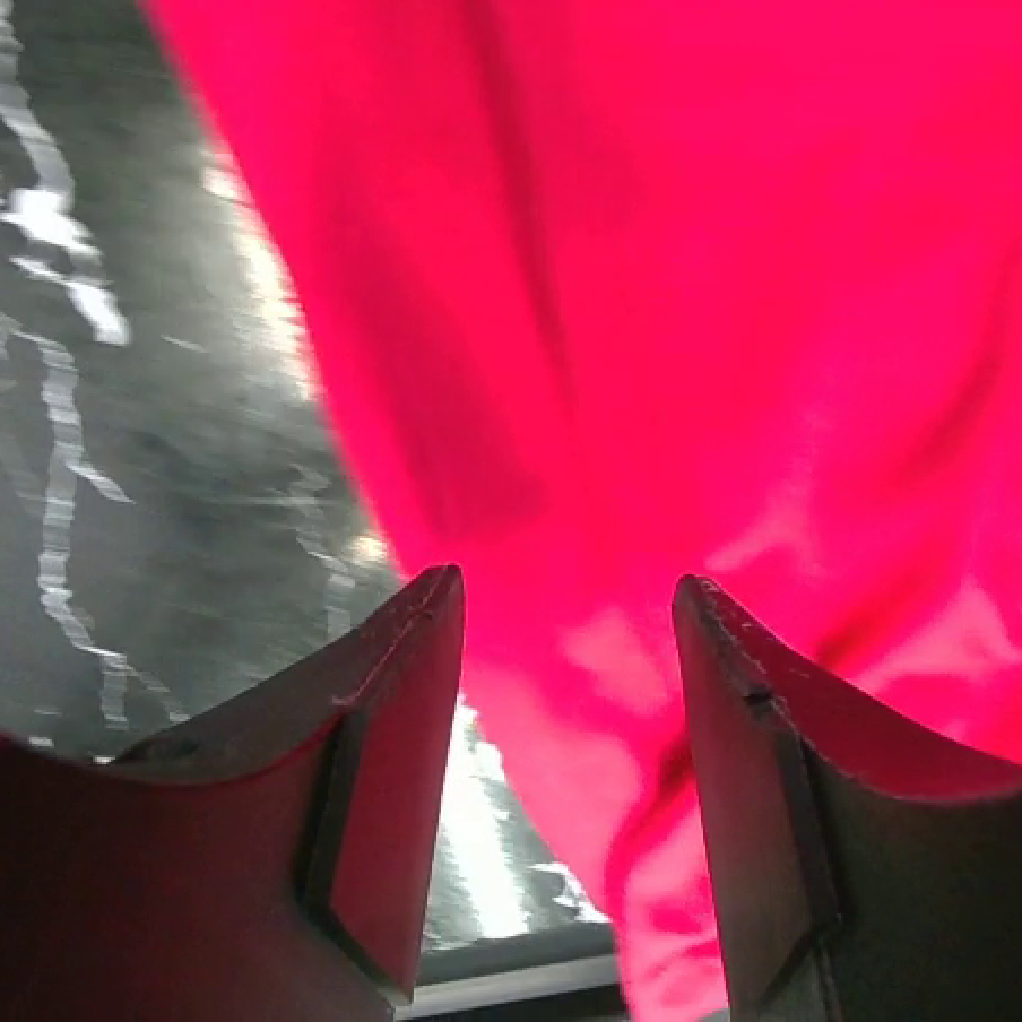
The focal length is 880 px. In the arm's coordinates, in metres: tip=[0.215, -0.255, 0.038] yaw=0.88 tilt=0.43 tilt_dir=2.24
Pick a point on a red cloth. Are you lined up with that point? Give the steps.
Red cloth: at (765, 265)
Spot straight below the gripper: (558, 533)
Error right in the image ~ 0.036 m
Error up in the image ~ 0.051 m
Image right, in the arm's axes = (cos(yaw), sin(yaw)) = (cos(0.88), sin(0.88)) = (0.637, 0.771)
Image up, in the arm's axes = (-sin(yaw), cos(yaw)) = (-0.771, 0.637)
Move = error right * image right + error up * image up = 0.036 * (0.637, 0.771) + 0.051 * (-0.771, 0.637) = (-0.016, 0.060) m
New position = tip + move = (0.215, -0.255) + (-0.016, 0.060) = (0.199, -0.195) m
Distance to move = sqrt((-0.016)**2 + 0.060**2) = 0.062 m
Lined up (within 0.02 m)? 0.062 >= 0.02, so no
